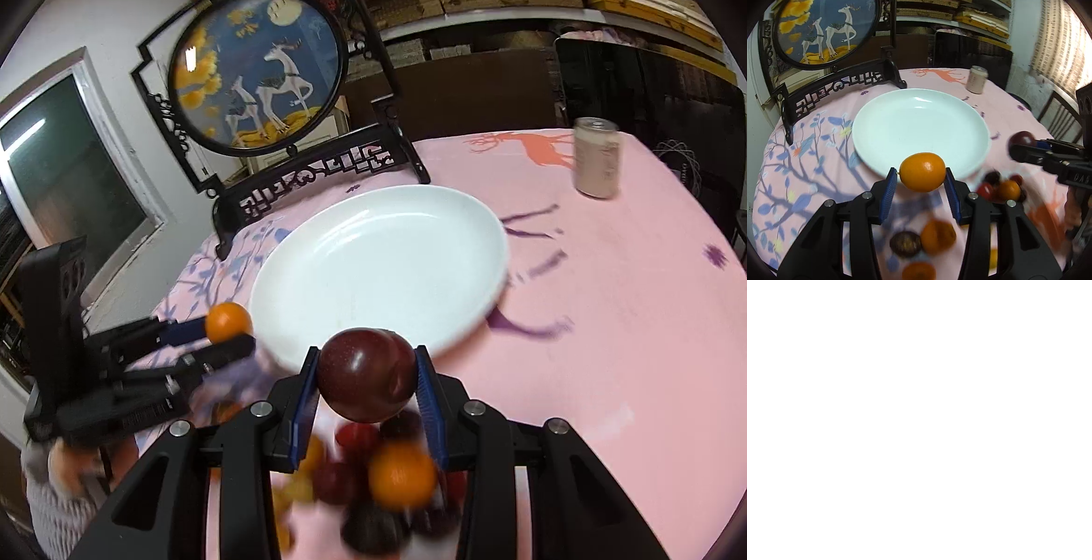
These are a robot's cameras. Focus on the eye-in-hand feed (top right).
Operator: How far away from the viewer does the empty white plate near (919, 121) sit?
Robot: 28.4cm
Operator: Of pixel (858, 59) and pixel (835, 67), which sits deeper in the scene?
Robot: pixel (858, 59)
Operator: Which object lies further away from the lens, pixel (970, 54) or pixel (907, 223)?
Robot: pixel (970, 54)
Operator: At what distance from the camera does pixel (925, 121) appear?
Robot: 28.4cm
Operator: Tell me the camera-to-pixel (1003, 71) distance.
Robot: 125.6cm
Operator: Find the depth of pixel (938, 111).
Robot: 30.9cm
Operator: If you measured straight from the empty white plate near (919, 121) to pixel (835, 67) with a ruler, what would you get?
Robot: 27.2cm
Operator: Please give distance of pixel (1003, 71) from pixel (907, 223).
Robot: 180.1cm
